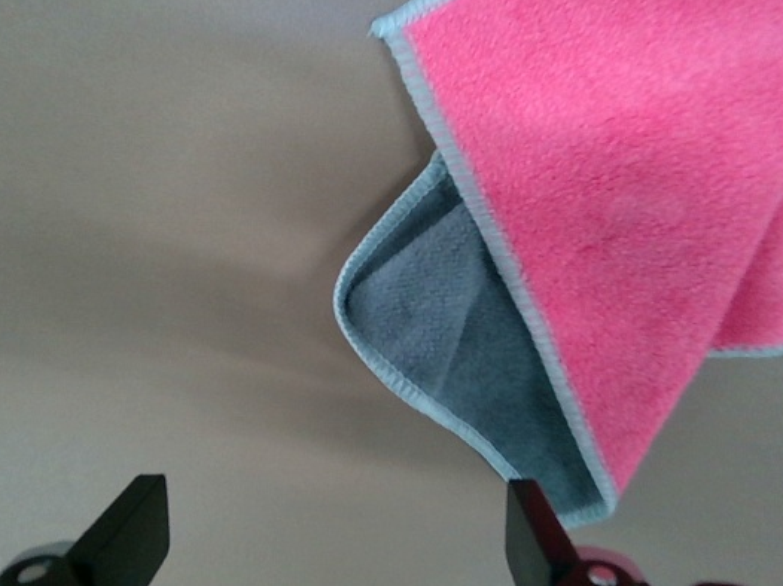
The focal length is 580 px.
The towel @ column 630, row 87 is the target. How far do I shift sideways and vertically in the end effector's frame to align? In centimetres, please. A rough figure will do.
Right by 9 centimetres / up by 12 centimetres
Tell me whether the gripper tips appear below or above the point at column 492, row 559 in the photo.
Above
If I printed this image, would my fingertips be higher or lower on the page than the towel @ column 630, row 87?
Lower
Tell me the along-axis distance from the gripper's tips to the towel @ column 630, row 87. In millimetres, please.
Approximately 19 millimetres
